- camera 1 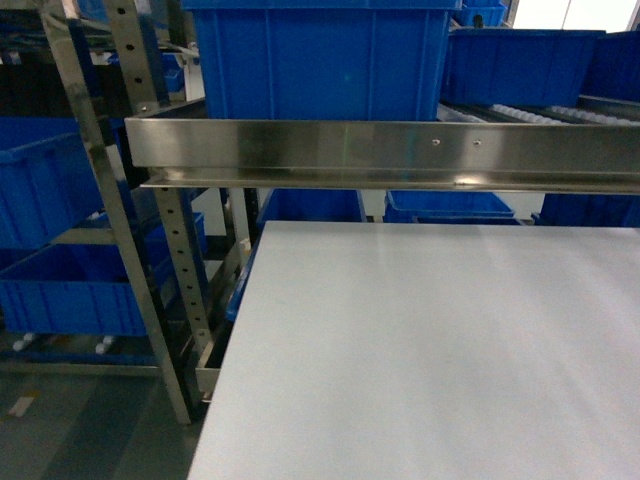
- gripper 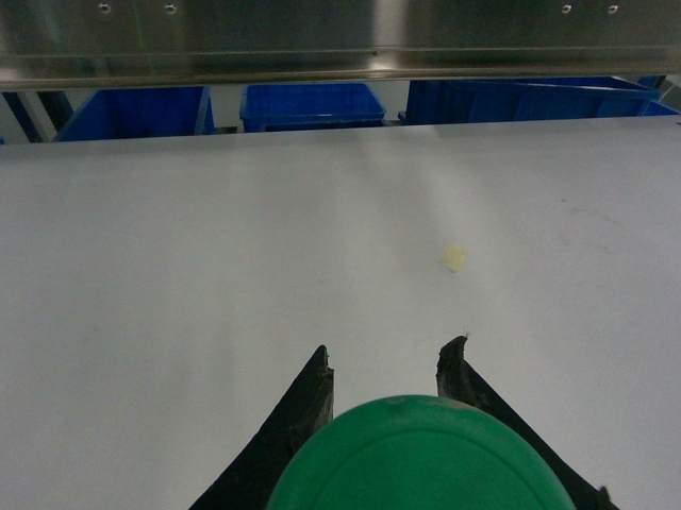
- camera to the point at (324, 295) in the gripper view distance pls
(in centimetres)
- around 34.7 cm
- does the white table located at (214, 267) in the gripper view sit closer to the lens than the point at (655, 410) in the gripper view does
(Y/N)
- N
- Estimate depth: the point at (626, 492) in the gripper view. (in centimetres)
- around 25.5 cm
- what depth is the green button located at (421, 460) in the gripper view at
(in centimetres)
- around 6.2 cm
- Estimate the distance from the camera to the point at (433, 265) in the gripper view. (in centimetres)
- around 37.5 cm
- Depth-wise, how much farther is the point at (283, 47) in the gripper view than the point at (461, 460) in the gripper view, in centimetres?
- around 34.0 cm
